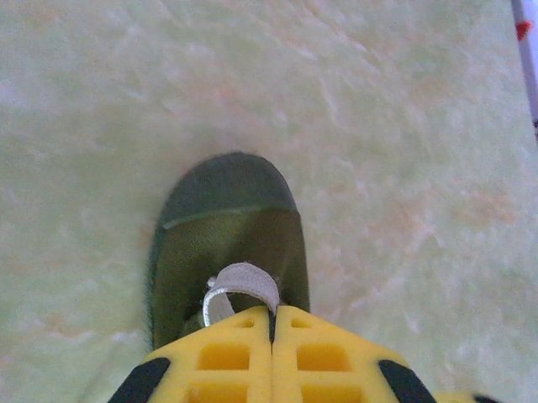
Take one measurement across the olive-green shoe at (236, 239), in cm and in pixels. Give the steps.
Real span ≈ 9.4 cm
Opposite edges: (149, 261), (300, 224)
Span in pixels = √((300 − 149)² + (261 − 224)²) = 155 px
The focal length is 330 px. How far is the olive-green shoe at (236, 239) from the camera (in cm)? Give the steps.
Depth = focal length × real span ÷ span in pixels = 330 × 9.4 ÷ 155 = 20.0 cm
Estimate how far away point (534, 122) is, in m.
0.514
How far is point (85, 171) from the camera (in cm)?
19.1
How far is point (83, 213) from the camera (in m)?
0.187
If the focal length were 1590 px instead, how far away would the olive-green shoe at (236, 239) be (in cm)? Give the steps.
Depth = focal length × real span ÷ span in pixels = 1590 × 9.4 ÷ 155 = 96.4 cm
